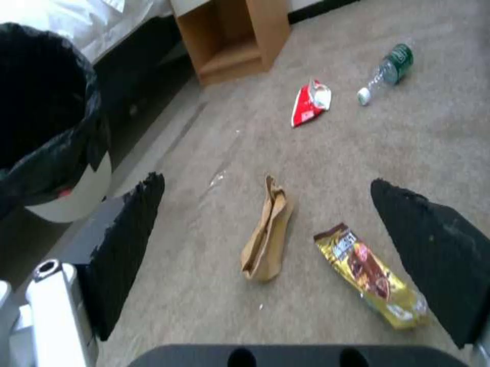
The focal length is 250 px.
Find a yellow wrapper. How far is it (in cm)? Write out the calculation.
Position in the image: (370, 272)
Edges: (358, 290), (384, 263)
Apparent span = √((384 - 358)² + (290 - 263)²) = 37 px
Real span ≈ 6.1 cm
Depth = focal length × real span / apparent span = 250 × 6.1 / 37 = 41.2 cm
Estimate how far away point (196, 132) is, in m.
1.01
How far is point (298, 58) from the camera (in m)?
1.03
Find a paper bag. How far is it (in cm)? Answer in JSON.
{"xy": [267, 236], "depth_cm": 46.9}
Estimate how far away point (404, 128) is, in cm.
56.7
